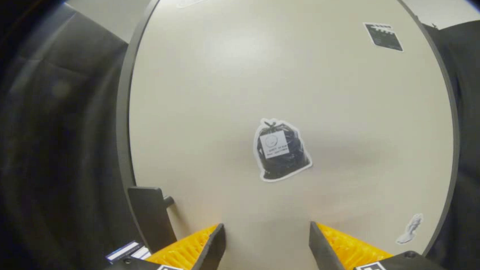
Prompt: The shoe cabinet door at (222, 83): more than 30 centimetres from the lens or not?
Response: No

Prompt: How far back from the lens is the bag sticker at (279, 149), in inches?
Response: 5.6 inches

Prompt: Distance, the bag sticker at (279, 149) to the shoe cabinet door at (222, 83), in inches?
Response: 3.2 inches

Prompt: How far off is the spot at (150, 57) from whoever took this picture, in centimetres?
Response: 17.5 centimetres

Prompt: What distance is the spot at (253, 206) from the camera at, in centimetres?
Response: 14.2 centimetres

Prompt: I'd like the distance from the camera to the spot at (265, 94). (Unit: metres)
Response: 0.149 metres

